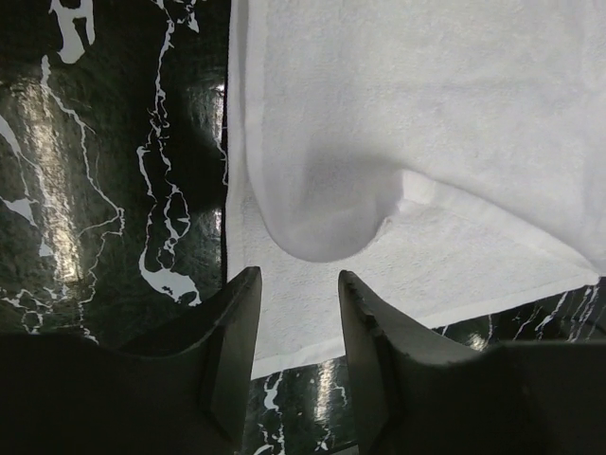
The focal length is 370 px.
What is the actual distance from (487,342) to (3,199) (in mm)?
360

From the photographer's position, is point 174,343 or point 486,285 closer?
point 174,343

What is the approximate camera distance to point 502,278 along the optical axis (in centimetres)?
29.9

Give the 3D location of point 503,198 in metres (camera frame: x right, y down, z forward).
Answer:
(0.142, -0.023, 0.261)

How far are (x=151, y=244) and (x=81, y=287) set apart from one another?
0.121ft

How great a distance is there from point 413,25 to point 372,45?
0.03 meters

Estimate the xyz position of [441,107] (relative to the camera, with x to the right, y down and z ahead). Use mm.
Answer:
(78, -70, 209)

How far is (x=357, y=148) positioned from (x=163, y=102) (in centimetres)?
9.9

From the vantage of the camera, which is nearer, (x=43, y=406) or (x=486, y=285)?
(x=43, y=406)

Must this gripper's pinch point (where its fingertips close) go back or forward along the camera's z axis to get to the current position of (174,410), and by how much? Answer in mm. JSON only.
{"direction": "back", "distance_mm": 91}

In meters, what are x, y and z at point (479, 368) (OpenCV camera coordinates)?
(0.018, 0.014, 0.038)

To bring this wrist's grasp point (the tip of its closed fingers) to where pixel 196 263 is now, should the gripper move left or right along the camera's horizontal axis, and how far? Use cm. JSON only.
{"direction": "left", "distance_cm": 5.3}

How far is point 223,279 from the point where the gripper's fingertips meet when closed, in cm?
6.3

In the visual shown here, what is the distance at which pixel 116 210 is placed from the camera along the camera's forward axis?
6.38 inches

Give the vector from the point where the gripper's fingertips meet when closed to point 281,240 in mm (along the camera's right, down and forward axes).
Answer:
(-10, -14, 53)

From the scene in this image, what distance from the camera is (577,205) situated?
0.30m

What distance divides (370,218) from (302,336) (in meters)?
0.09

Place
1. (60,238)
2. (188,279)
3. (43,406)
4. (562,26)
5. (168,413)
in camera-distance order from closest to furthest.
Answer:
(43,406) < (168,413) < (60,238) < (188,279) < (562,26)

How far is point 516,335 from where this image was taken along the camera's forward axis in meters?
0.35

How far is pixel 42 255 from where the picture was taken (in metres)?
0.16

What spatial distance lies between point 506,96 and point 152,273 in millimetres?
227

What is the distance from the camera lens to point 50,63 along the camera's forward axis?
13.3 cm

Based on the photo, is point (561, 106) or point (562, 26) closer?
point (562, 26)

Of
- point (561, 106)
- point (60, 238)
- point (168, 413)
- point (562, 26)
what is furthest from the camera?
point (561, 106)

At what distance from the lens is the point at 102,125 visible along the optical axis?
0.15 meters

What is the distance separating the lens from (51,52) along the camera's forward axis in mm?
132

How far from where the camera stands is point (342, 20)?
16.8 cm
